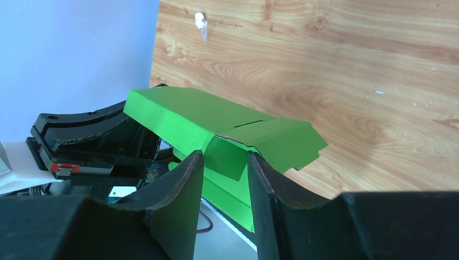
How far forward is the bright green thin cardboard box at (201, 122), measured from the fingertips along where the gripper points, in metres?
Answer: 0.028 metres
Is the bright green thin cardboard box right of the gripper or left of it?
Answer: left
